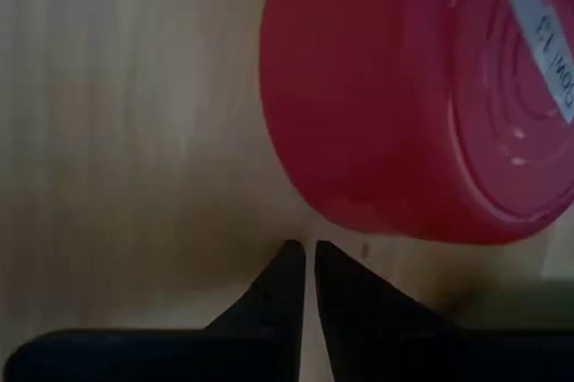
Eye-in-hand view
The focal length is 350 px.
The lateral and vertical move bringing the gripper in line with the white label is five centimetres to the right and seven centimetres up.
